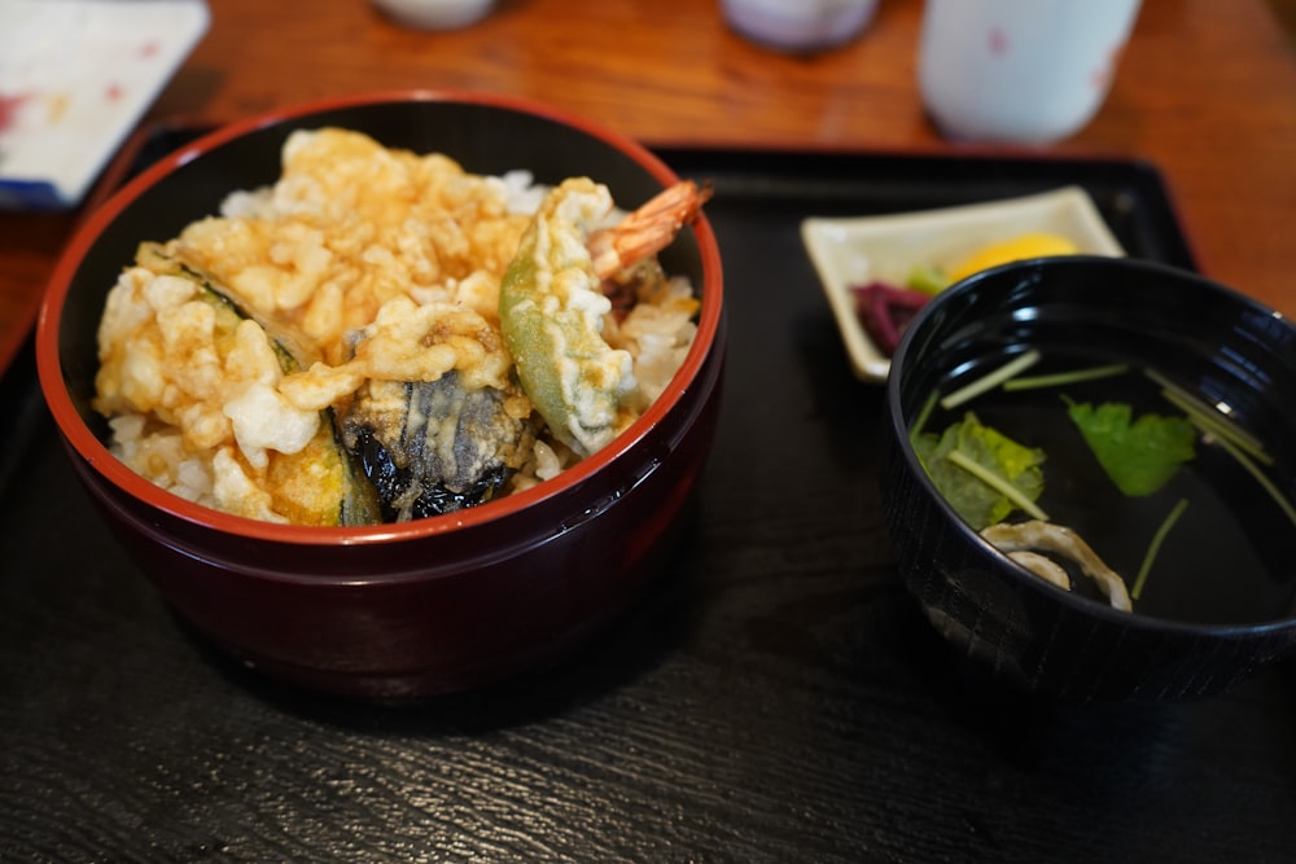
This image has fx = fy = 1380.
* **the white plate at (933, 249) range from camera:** 0.420 m
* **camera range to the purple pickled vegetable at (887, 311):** 0.391 m
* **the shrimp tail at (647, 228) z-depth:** 0.323 m
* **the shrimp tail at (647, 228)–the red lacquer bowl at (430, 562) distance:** 0.096 m
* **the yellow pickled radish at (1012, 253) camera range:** 0.404 m
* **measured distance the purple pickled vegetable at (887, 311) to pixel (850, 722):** 0.125 m
